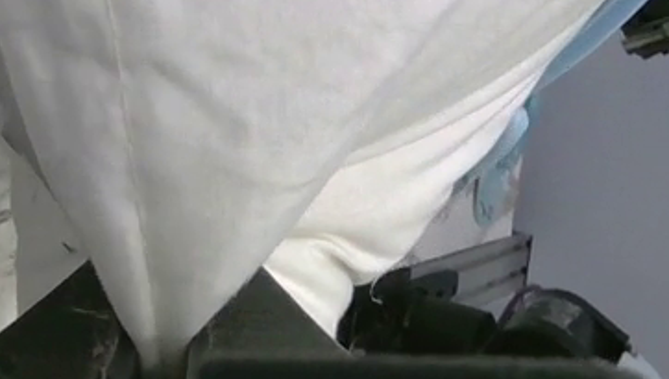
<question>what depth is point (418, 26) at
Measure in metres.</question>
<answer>0.130m.</answer>
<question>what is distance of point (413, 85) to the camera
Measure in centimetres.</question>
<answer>14.9cm.</answer>
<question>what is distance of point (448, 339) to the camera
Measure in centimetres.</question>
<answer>59.4cm.</answer>
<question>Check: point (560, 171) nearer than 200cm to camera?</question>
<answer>Yep.</answer>
